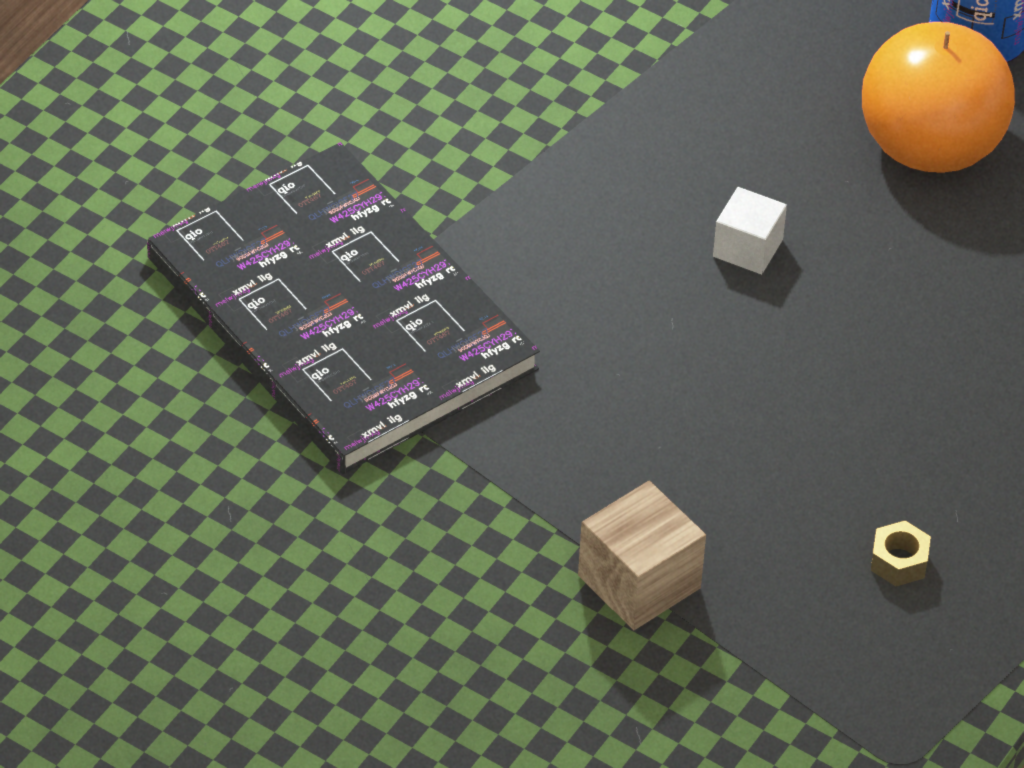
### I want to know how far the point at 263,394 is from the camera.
I'd say 2.08 m.

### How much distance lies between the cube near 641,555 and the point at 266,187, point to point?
They're about 0.31 m apart.

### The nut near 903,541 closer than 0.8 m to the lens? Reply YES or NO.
NO

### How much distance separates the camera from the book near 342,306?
That's 2.10 m.

